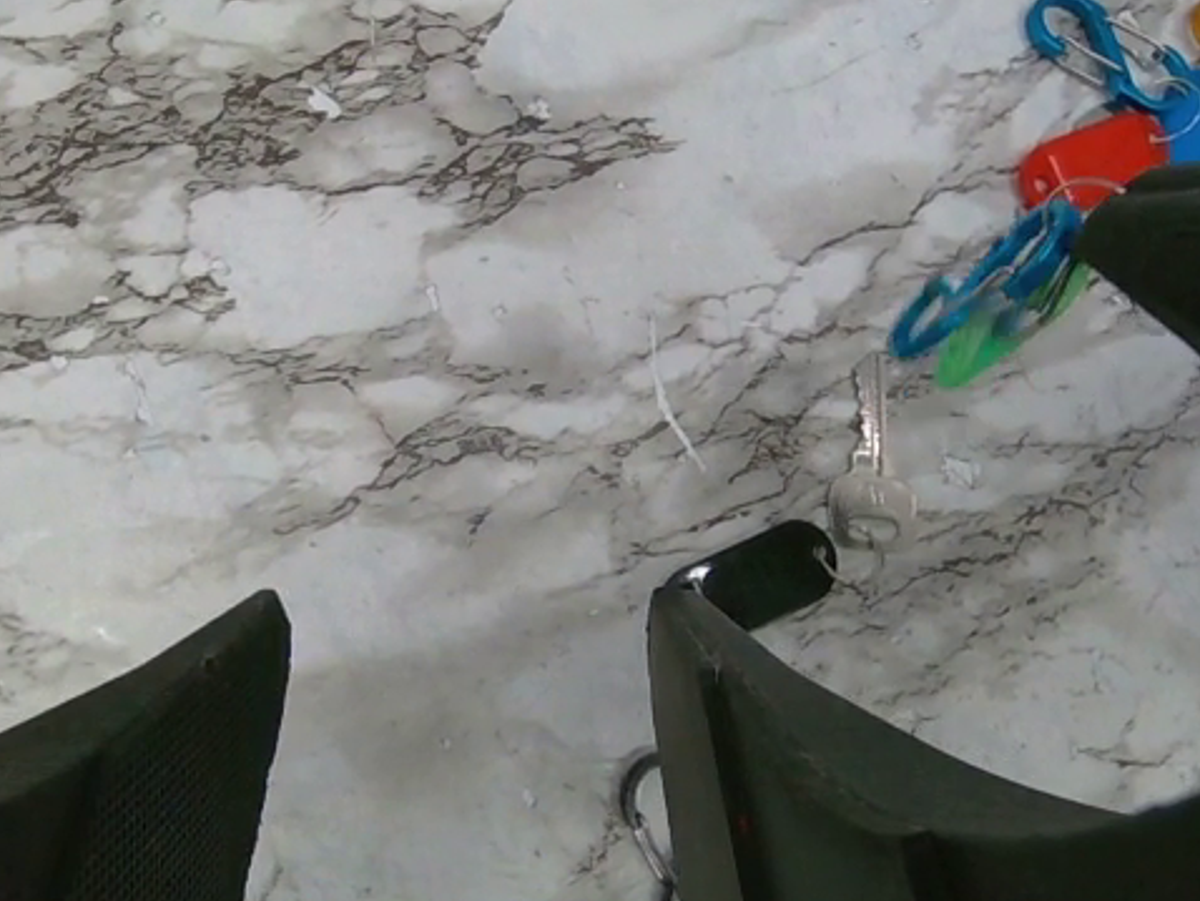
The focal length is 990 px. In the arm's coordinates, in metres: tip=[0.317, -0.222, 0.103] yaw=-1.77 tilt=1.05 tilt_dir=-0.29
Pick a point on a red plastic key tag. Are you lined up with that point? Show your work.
Red plastic key tag: pixel (1100, 156)
Spot straight below the gripper: (427, 628)
Gap right in the picture ~ 0.188 m
Gap up in the picture ~ 0.131 m
Picture right, in the arm's axes = (cos(yaw), sin(yaw)) = (cos(-1.77), sin(-1.77)) = (-0.198, -0.980)
Picture up, in the arm's axes = (-sin(yaw), cos(yaw)) = (0.980, -0.198)
Move = gap right * picture right + gap up * picture up = 0.188 * (-0.198, -0.980) + 0.131 * (0.980, -0.198) = (0.091, -0.210) m
Target = tip + move = (0.317, -0.222) + (0.091, -0.210) = (0.408, -0.432) m
Length of the move = sqrt(0.091**2 + (-0.210)**2) = 0.229 m
Lined up (within 0.02 m)? 0.229 >= 0.02, so no
